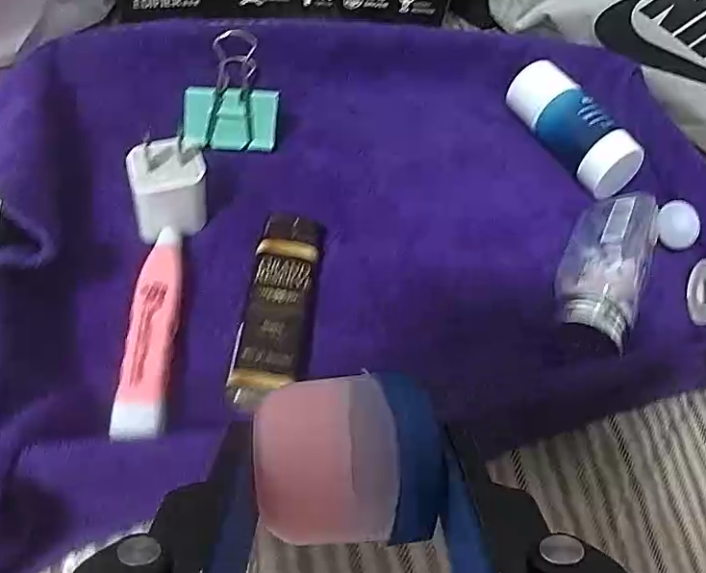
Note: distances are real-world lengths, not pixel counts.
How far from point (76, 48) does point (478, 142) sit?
0.675ft

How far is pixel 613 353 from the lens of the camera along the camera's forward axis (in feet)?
0.649

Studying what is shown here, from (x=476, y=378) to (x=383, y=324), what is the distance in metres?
0.040

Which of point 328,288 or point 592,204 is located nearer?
point 328,288

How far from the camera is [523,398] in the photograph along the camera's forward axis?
0.172m

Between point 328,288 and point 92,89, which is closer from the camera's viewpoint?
point 328,288

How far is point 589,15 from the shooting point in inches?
12.55

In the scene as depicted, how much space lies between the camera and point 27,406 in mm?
149

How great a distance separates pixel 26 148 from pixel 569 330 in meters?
0.217

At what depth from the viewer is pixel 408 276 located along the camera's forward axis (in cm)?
23.2

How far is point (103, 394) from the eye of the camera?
182 millimetres

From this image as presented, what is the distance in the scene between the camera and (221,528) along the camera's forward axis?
0.083m

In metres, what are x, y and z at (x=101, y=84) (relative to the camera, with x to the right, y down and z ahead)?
(-0.118, -0.095, 0.249)

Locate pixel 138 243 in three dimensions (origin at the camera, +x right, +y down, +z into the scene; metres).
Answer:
(-0.084, -0.017, 0.221)

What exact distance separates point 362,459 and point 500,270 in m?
0.155

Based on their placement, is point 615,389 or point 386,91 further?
point 386,91

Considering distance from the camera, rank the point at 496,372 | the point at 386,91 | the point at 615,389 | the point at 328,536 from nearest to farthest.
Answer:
the point at 328,536 < the point at 615,389 < the point at 496,372 < the point at 386,91

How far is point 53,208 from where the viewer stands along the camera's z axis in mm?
200

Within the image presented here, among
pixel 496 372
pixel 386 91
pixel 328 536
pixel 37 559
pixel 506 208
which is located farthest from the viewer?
pixel 386 91

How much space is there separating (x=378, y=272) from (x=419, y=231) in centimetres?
3.1

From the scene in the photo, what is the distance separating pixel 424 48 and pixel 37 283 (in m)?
0.223

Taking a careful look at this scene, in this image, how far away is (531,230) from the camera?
0.261m

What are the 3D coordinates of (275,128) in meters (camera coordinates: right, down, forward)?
(-0.035, -0.071, 0.257)
